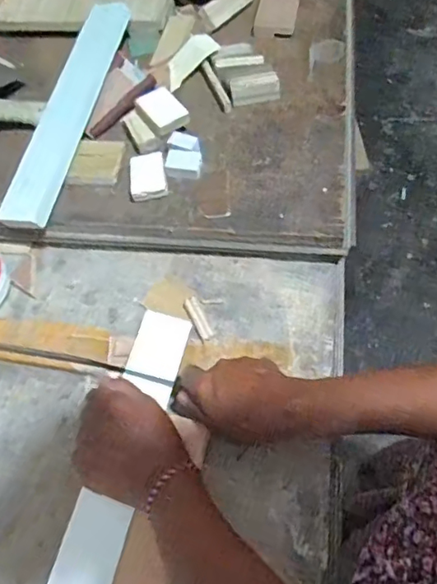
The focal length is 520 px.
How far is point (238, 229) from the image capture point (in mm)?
541

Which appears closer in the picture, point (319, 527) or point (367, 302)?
point (319, 527)

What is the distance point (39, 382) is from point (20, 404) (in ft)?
0.082

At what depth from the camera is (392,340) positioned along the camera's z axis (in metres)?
1.438

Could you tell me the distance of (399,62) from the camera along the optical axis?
1867 mm

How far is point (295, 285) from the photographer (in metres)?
0.562

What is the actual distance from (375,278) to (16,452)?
3.858 feet

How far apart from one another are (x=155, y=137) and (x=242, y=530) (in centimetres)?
40.3

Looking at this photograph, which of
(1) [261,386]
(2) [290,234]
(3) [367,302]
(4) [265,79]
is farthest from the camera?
(3) [367,302]

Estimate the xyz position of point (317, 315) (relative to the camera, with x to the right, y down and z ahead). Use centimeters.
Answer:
(10.4, 2.3, 54.4)

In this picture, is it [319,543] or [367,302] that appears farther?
[367,302]

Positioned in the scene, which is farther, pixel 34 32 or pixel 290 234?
pixel 34 32

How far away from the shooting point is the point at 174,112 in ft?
1.899

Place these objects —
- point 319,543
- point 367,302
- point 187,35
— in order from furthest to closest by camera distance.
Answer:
point 367,302 → point 187,35 → point 319,543

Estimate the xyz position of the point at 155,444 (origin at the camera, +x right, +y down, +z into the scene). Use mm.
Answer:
(-48, 118, 440)

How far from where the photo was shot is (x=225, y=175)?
569mm

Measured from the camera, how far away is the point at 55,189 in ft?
1.829

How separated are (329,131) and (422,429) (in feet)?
1.146

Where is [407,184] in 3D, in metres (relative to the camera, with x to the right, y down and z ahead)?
(0.619, -0.351, 1.622)

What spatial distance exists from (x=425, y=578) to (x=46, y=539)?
31.7 centimetres

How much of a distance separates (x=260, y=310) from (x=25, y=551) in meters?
0.292

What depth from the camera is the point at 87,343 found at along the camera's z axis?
1.856 feet

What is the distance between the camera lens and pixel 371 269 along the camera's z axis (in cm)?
149.7
